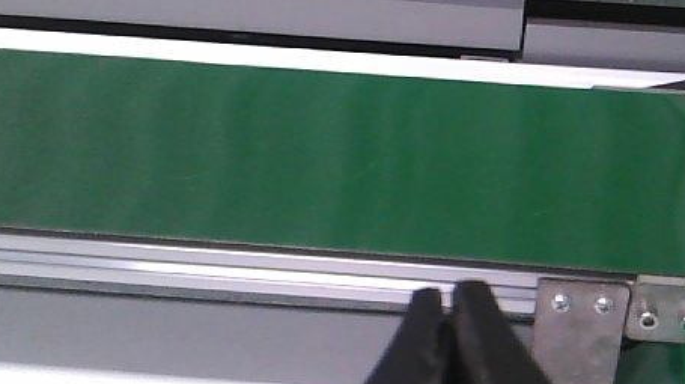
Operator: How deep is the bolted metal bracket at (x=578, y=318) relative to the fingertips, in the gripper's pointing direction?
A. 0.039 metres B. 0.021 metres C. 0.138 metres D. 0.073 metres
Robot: C.
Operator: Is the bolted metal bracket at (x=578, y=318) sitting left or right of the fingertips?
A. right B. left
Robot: A.
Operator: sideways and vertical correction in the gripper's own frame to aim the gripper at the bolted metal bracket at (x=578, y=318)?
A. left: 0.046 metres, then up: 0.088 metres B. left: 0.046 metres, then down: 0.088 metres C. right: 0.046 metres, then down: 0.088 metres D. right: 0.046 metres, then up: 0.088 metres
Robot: C.
